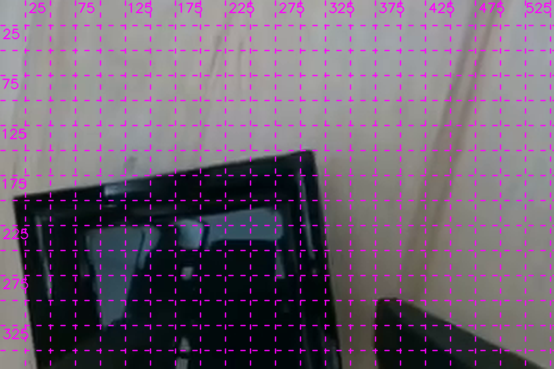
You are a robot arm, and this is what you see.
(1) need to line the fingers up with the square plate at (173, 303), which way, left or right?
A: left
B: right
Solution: A
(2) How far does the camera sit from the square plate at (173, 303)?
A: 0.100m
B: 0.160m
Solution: A
